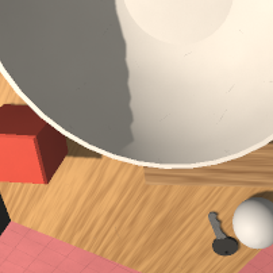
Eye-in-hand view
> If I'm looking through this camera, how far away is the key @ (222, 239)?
Looking through the camera, the key @ (222, 239) is about 32.1 centimeters away.
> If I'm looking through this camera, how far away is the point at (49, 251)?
Looking through the camera, the point at (49, 251) is about 37.8 centimeters away.
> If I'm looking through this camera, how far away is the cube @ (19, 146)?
Looking through the camera, the cube @ (19, 146) is about 25.5 centimeters away.
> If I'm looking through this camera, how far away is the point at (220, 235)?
Looking through the camera, the point at (220, 235) is about 31.9 centimeters away.
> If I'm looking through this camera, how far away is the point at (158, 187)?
Looking through the camera, the point at (158, 187) is about 30.5 centimeters away.
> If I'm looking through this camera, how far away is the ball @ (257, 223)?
Looking through the camera, the ball @ (257, 223) is about 26.0 centimeters away.
